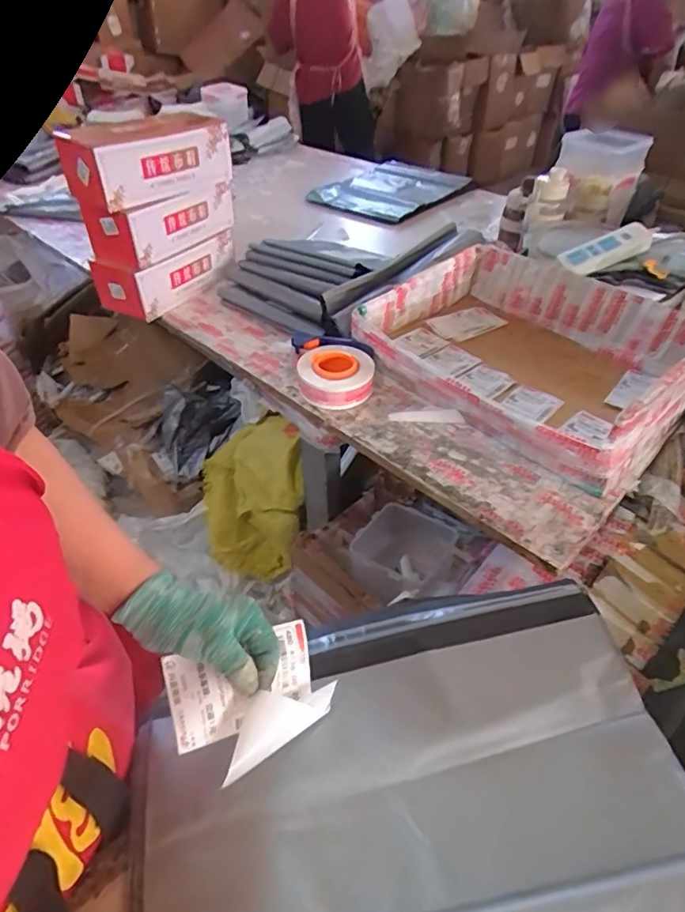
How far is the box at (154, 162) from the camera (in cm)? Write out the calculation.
Edge pixels: (62, 172), (230, 151)
Real size ≈ 34.3 cm
Size in pixels = √((230 − 62)² + (172 − 151)²) = 169 px
Focal length ≈ 520 px
Distance from the camera = focal length × real size ÷ size in pixels = 520 × 34.3 ÷ 169 = 105.5 cm
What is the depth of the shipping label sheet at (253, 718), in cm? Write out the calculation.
Edge pixels: (173, 728), (336, 681)
Real size ≈ 14.9 cm
Size in pixels = √((336 − 173)² + (728 − 681)²) = 170 px
Distance from the camera = focal length × real size ÷ size in pixels = 520 × 14.9 ÷ 170 = 45.6 cm
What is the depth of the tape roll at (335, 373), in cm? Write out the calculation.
Edge pixels: (296, 376), (374, 376)
Real size ≈ 13.8 cm
Size in pixels = 374 − 296 = 78 px
Distance from the camera = focal length × real size ÷ size in pixels = 520 × 13.8 ÷ 78 = 92.0 cm
